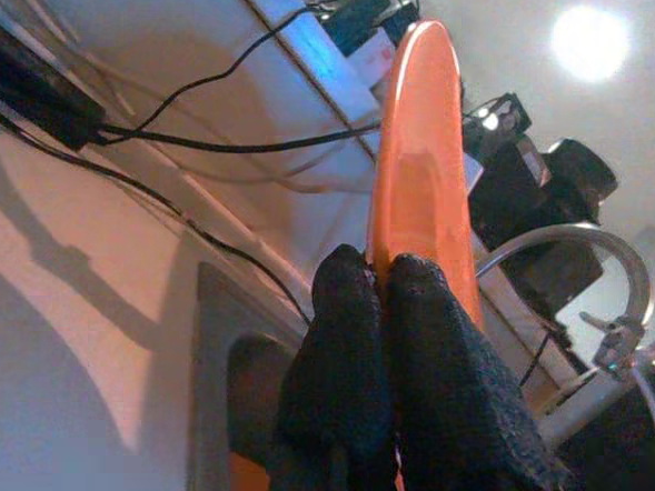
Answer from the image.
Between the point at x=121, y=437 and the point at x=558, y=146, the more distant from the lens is the point at x=558, y=146.
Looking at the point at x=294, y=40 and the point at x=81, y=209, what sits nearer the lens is the point at x=81, y=209.
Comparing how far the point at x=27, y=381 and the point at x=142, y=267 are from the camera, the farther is the point at x=142, y=267.
